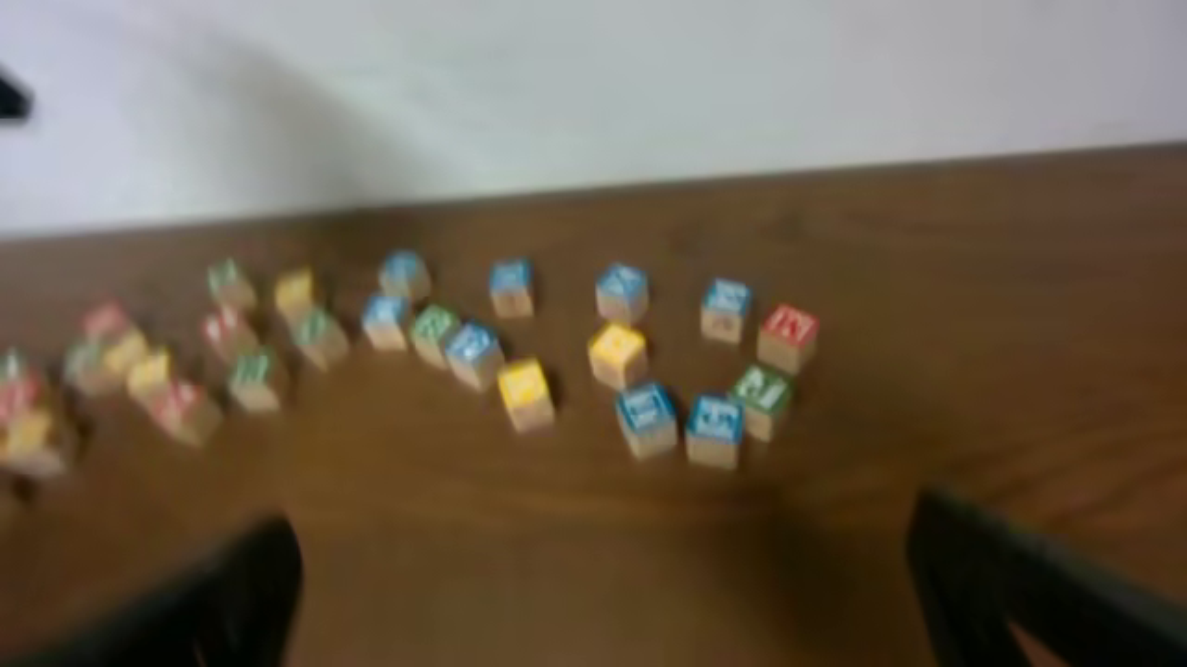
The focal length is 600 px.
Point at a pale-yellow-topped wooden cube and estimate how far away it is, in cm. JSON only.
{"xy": [620, 343], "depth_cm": 41.8}
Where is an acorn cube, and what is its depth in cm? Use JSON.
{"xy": [472, 351], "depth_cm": 43.3}
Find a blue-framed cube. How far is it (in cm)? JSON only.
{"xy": [624, 299], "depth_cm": 44.9}
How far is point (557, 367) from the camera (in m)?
0.45
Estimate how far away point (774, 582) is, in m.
0.33
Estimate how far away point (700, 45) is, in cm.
50.2
